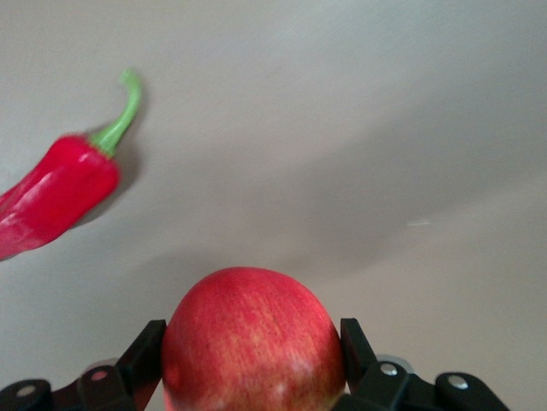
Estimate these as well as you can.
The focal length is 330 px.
<question>camera-to-spot at pixel (392, 312) minus camera-to-spot at pixel (134, 21)? Report lengths in cm. Digits only.</question>
<answer>8.0</answer>
<question>Is the spot at pixel (374, 159) at less than 10 cm from the camera? Return a boolean.</question>
<answer>False</answer>
<question>From the camera, how far is the round red fruit at (253, 342)? Report lengths in cm. Digits only.</question>
<answer>11.5</answer>
